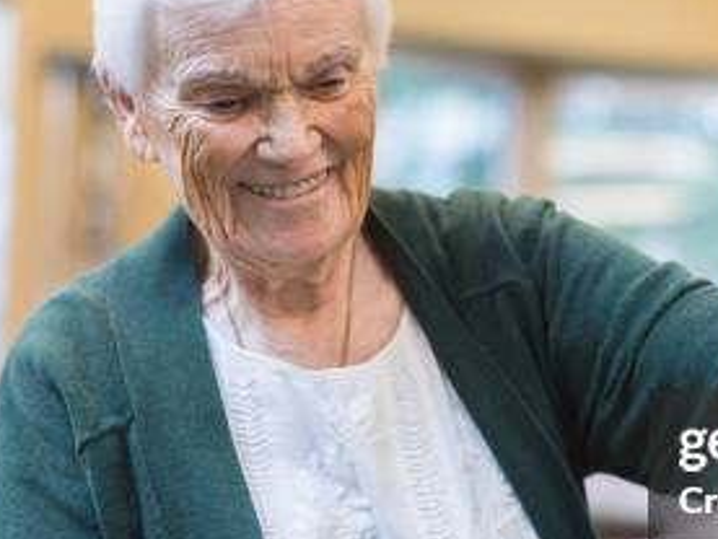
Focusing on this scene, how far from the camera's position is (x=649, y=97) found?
19.1 feet

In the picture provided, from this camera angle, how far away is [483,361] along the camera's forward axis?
57.7 inches

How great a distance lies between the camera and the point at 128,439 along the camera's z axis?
1332 mm

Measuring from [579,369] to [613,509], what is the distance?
10.7ft

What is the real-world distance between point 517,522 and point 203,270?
35 centimetres

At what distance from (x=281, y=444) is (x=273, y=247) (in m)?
0.16

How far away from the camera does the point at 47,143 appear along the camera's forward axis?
5.10m

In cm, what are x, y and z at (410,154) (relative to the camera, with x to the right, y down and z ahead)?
(16, -36, 549)

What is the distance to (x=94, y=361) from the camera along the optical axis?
1.38 metres

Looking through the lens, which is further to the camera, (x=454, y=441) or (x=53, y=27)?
(x=53, y=27)

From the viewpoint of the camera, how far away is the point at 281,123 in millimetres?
1422

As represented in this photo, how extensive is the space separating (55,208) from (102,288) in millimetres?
3728

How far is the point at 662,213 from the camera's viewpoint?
5.78 metres

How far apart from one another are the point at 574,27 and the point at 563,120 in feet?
1.08

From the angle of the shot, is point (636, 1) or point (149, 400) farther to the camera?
point (636, 1)

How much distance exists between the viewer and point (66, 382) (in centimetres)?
135

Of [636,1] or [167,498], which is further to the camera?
[636,1]

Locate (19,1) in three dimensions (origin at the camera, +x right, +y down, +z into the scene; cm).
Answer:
(-95, -75, 507)

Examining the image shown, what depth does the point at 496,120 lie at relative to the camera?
18.7 ft

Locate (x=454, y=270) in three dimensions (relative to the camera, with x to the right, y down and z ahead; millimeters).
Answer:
(83, 1, 1531)

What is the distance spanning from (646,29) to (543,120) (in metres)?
0.44
